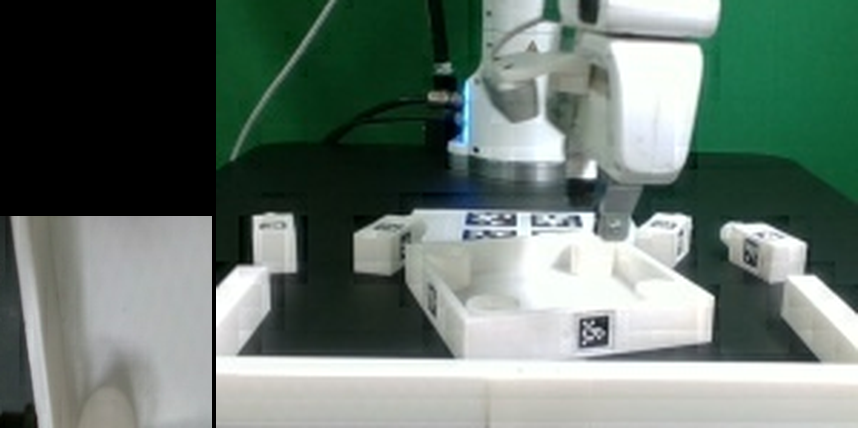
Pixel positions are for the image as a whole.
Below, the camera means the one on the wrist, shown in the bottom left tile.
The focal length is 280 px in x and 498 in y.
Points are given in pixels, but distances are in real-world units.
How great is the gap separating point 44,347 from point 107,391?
0.041 meters

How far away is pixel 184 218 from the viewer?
0.451 ft

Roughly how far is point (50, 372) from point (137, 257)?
0.053m

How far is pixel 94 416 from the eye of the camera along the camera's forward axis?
147 mm

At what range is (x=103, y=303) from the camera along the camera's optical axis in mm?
150

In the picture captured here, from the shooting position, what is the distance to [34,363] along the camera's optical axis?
0.127 metres

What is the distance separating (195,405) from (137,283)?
0.174 feet

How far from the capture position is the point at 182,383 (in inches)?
6.13

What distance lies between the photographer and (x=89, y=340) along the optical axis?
15.5cm

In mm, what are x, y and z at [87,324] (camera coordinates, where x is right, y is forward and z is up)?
(-10, 153, -1)

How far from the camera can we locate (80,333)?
15.4 cm

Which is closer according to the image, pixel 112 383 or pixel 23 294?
pixel 23 294

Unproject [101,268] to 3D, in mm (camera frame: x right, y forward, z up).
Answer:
(-2, 146, 16)

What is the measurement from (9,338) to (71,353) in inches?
1.32

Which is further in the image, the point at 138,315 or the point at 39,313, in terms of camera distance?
the point at 138,315

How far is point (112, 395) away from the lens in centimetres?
15.7
